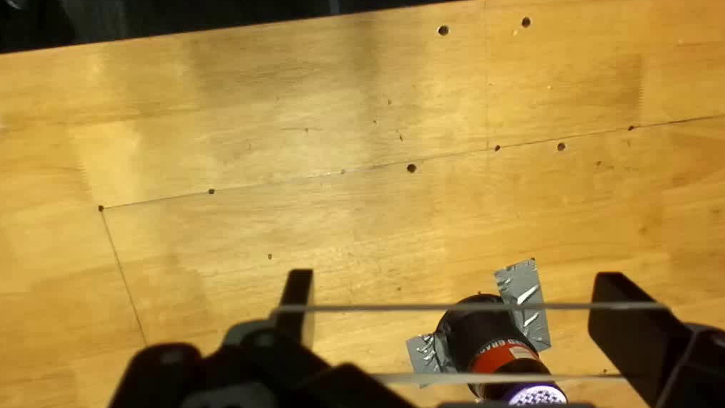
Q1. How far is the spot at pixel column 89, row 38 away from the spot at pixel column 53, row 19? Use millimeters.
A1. around 78 millimeters

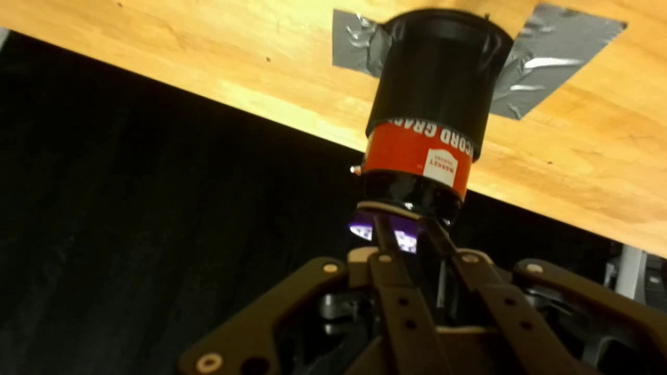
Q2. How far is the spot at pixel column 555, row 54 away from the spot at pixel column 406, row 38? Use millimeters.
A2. around 95 millimeters

